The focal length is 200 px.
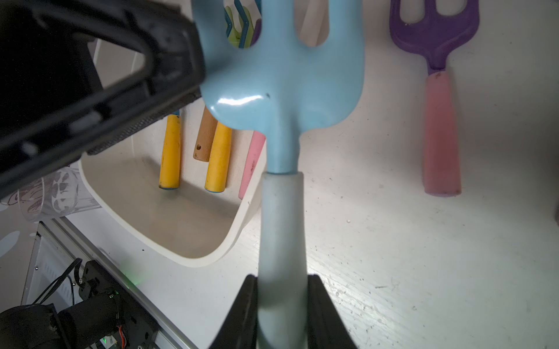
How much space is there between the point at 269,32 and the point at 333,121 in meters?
0.038

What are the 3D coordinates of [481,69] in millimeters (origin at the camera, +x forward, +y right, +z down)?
(174, 181, -86)

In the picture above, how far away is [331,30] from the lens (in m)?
0.069

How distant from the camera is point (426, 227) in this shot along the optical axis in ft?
0.612

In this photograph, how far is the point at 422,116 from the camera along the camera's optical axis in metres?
0.189

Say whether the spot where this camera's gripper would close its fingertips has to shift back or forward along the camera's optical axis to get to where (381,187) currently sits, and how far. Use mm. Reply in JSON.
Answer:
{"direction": "forward", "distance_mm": 106}

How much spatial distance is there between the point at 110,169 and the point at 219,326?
0.833 ft

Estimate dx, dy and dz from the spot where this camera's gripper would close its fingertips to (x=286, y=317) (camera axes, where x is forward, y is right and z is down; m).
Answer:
(-0.024, 0.002, -0.002)

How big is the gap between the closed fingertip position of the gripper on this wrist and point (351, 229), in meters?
0.139

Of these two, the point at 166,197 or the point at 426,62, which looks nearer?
the point at 426,62

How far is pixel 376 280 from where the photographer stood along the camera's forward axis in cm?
20.1

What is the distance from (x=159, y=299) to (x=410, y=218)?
14.48 inches

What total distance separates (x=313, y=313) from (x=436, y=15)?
10.13 inches

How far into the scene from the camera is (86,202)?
0.325 metres

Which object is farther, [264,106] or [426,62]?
[426,62]

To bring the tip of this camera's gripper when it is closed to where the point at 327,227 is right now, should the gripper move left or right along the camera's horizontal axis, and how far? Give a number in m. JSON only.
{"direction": "right", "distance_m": 0.054}

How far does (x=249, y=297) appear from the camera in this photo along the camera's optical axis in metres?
0.077

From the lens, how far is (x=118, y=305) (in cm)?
31.5

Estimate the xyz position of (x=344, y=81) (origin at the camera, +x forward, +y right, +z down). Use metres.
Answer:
(0.070, 0.023, -0.030)

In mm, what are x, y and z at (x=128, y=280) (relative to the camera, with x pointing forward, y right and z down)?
(336, -257, 171)

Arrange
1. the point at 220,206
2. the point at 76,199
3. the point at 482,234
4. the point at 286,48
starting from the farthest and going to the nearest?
the point at 76,199 → the point at 220,206 → the point at 482,234 → the point at 286,48

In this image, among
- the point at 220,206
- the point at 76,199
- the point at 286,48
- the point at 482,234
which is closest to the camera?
the point at 286,48

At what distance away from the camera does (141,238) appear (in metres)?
0.212

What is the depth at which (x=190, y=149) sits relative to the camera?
0.955ft

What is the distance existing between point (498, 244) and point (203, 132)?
1.032 feet

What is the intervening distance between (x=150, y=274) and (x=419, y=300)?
36.8 cm

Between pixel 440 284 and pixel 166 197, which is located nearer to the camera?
pixel 440 284
